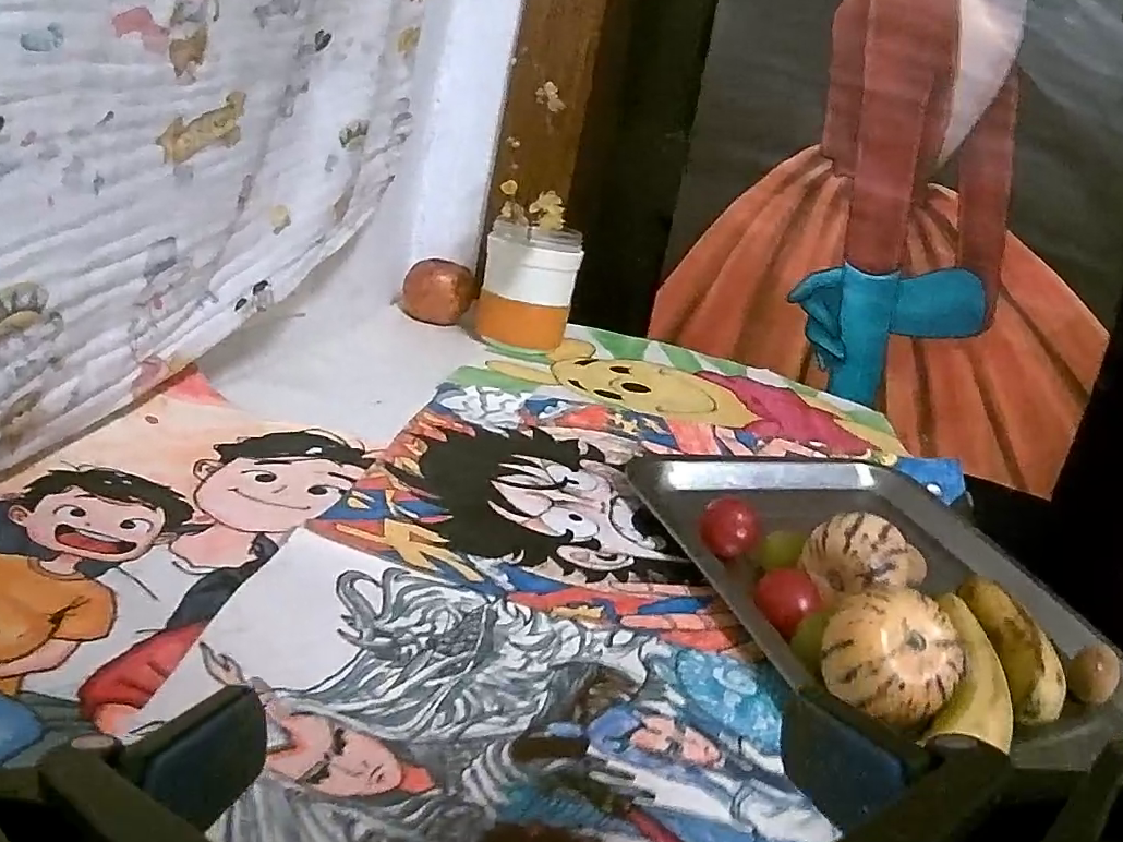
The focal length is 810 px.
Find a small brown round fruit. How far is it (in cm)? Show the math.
Pixel: (439, 290)
Edges: (404, 283), (472, 300)
Apparent size = sqrt((472 - 404)^2 + (300 - 283)^2) = 70 px
Actual size ≈ 6.4 cm
Distance = focal length * actual size / apparent size = 810 * 6.4 / 70 = 74.1 cm
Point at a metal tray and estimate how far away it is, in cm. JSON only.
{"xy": [791, 492], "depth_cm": 47.5}
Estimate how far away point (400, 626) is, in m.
0.28
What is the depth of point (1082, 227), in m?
0.79
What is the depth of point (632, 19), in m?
0.83
